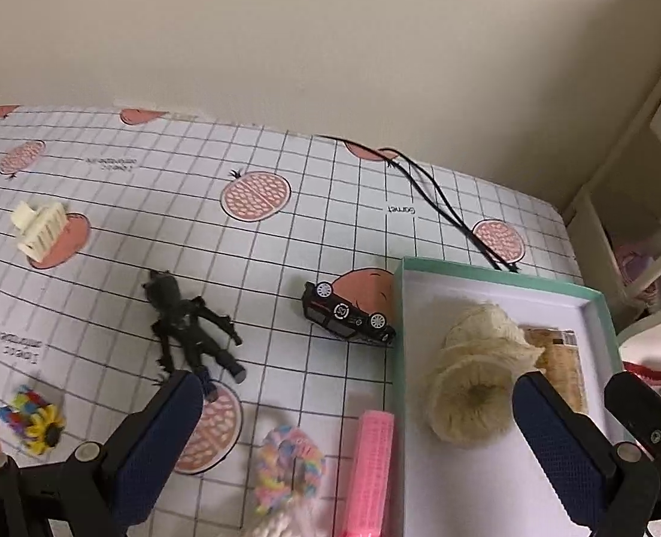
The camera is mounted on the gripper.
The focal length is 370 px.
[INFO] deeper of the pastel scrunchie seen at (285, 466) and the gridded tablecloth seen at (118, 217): The gridded tablecloth
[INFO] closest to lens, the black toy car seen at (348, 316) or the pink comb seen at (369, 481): The pink comb
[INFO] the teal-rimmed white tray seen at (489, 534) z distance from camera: 197 millimeters
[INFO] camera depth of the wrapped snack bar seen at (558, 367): 260 millimeters
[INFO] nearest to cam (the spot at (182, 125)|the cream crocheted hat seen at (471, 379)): The cream crocheted hat seen at (471, 379)
